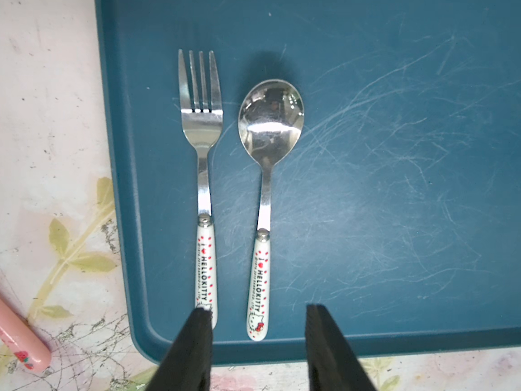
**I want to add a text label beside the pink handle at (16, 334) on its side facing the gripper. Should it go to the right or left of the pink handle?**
right

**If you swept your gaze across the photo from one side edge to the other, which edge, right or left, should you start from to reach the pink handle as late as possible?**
right

